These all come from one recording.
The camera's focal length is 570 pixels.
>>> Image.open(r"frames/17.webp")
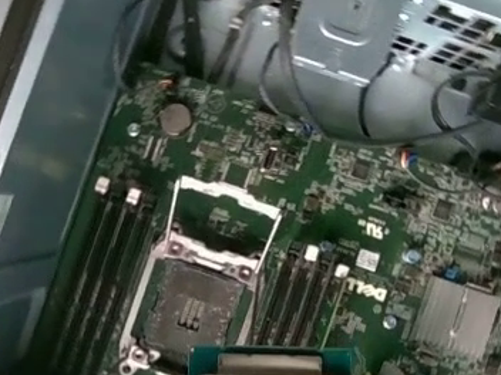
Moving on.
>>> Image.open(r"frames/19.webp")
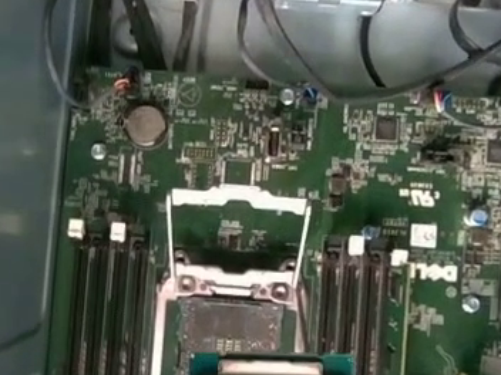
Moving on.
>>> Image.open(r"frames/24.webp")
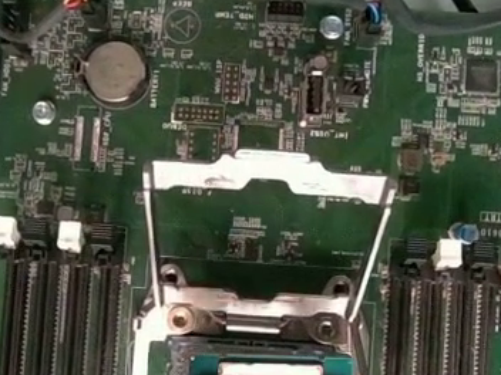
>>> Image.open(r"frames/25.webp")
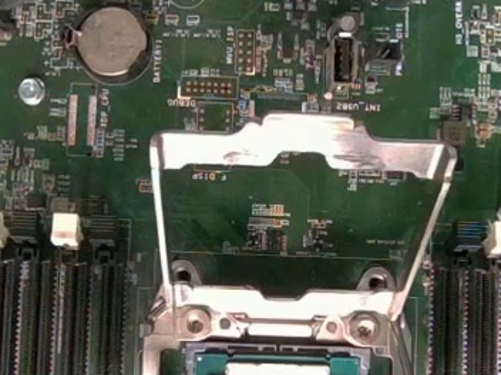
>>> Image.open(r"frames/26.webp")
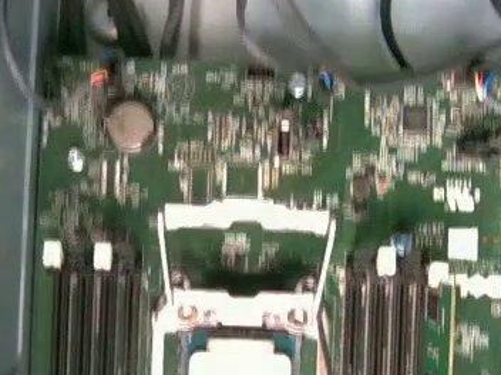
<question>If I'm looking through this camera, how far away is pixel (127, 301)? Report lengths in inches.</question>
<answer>Approximately 9.3 inches.</answer>
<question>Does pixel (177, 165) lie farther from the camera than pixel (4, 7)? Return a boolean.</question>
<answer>True</answer>
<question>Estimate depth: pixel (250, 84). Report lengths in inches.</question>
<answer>Approximately 9.7 inches.</answer>
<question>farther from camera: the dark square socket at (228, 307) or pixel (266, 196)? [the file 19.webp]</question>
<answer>The dark square socket at (228, 307).</answer>
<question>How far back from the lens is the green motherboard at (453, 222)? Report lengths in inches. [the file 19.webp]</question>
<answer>Approximately 11.4 inches.</answer>
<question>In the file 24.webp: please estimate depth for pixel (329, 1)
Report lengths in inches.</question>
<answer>Approximately 8.1 inches.</answer>
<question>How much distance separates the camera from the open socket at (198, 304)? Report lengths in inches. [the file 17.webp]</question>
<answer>Approximately 14.0 inches.</answer>
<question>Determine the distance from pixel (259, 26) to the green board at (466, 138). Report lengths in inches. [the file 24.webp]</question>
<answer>Approximately 3.1 inches.</answer>
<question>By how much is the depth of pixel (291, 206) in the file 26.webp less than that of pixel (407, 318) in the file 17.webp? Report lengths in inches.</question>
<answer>4.6 inches.</answer>
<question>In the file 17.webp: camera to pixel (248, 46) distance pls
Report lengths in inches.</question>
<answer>Approximately 15.1 inches.</answer>
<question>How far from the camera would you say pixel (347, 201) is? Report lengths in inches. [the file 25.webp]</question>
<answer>Approximately 6.5 inches.</answer>
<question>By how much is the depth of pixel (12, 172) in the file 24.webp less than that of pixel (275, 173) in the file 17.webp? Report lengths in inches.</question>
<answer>7.0 inches.</answer>
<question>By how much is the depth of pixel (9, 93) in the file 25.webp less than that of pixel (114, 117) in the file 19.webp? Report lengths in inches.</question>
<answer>5.0 inches.</answer>
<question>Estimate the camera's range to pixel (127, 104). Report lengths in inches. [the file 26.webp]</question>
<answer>Approximately 9.4 inches.</answer>
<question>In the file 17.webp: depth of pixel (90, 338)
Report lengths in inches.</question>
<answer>Approximately 13.9 inches.</answer>
